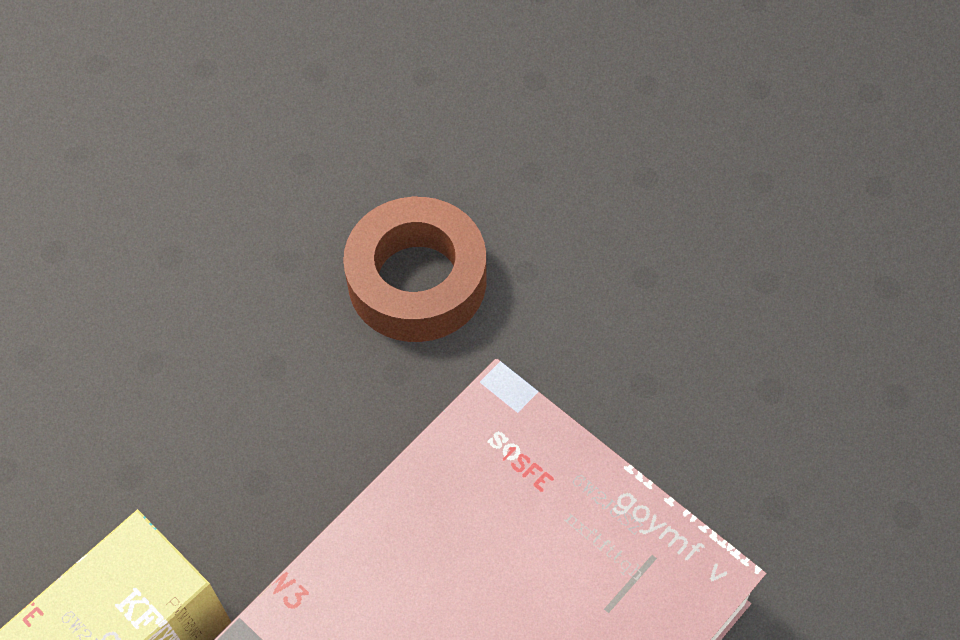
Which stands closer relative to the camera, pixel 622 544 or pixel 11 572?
pixel 622 544

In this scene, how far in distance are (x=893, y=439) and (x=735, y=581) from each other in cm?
10.3

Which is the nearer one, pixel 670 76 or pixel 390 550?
pixel 390 550

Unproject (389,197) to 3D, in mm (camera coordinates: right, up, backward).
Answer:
(-38, 51, -604)

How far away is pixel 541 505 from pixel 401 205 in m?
0.144

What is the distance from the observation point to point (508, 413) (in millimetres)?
518

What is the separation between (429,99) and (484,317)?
0.110 m

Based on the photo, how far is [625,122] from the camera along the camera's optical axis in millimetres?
620

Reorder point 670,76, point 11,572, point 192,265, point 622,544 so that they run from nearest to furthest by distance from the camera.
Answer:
1. point 622,544
2. point 11,572
3. point 192,265
4. point 670,76

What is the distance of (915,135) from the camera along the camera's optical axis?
2.016ft

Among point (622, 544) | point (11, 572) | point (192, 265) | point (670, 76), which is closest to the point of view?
point (622, 544)

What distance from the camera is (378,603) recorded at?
1.593 ft

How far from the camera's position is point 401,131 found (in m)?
0.619

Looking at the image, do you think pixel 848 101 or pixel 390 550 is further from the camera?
pixel 848 101

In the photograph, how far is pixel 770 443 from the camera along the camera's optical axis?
0.548m

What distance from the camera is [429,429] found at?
0.515 m

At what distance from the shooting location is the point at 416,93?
0.629 m

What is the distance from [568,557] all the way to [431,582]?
1.86 inches

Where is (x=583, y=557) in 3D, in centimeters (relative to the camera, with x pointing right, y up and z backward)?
(3.5, -8.1, -49.2)

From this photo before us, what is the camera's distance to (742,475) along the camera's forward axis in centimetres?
54.2

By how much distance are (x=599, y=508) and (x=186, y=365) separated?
0.579 feet

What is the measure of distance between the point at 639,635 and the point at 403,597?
3.13 inches

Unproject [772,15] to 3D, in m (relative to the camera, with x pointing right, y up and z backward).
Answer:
(0.130, 0.136, -0.646)
